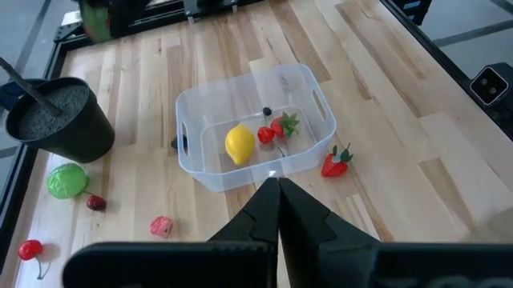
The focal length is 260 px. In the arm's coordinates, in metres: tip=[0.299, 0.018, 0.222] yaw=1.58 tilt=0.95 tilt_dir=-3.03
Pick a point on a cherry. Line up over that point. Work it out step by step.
Cherry: at (31, 250)
Spot straight below the gripper: (297, 273)
Gap right in the image ~ -0.344 m
Gap up in the image ~ 0.030 m
Image right, in the arm's axes = (cos(yaw), sin(yaw)) = (cos(1.58), sin(1.58)) = (-0.009, 1.000)
Image up, in the arm's axes = (-sin(yaw), cos(yaw)) = (-1.000, -0.009)
Move = gap right * image right + gap up * image up = -0.344 * (-0.009, 1.000) + 0.030 * (-1.000, -0.009) = (-0.027, -0.344) m
Target = tip + move = (0.299, 0.018) + (-0.027, -0.344) = (0.272, -0.326) m
Distance to move = sqrt((-0.027)**2 + (-0.344)**2) = 0.345 m
Lined up before the move (within 0.02 m)? 0.345 >= 0.02, so no
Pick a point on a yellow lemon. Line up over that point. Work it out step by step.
Yellow lemon: at (239, 144)
Spot straight below the gripper: (297, 273)
Gap right in the image ~ -0.066 m
Gap up in the image ~ 0.158 m
Image right, in the arm's axes = (cos(yaw), sin(yaw)) = (cos(1.58), sin(1.58)) = (-0.009, 1.000)
Image up, in the arm's axes = (-sin(yaw), cos(yaw)) = (-1.000, -0.009)
Move = gap right * image right + gap up * image up = -0.066 * (-0.009, 1.000) + 0.158 * (-1.000, -0.009) = (-0.157, -0.067) m
Target = tip + move = (0.299, 0.018) + (-0.157, -0.067) = (0.142, -0.049) m
Distance to move = sqrt((-0.157)**2 + (-0.067)**2) = 0.171 m
Lined up before the move (within 0.02 m)? 0.171 >= 0.02, so no
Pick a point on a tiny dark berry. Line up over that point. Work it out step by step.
Tiny dark berry: at (266, 113)
Spot straight below the gripper: (297, 273)
Gap right in the image ~ -0.030 m
Gap up in the image ~ 0.230 m
Image right, in the arm's axes = (cos(yaw), sin(yaw)) = (cos(1.58), sin(1.58)) = (-0.009, 1.000)
Image up, in the arm's axes = (-sin(yaw), cos(yaw)) = (-1.000, -0.009)
Move = gap right * image right + gap up * image up = -0.030 * (-0.009, 1.000) + 0.230 * (-1.000, -0.009) = (-0.230, -0.032) m
Target = tip + move = (0.299, 0.018) + (-0.230, -0.032) = (0.069, -0.014) m
Distance to move = sqrt((-0.230)**2 + (-0.032)**2) = 0.232 m
Lined up before the move (within 0.02 m)? 0.232 >= 0.02, so no
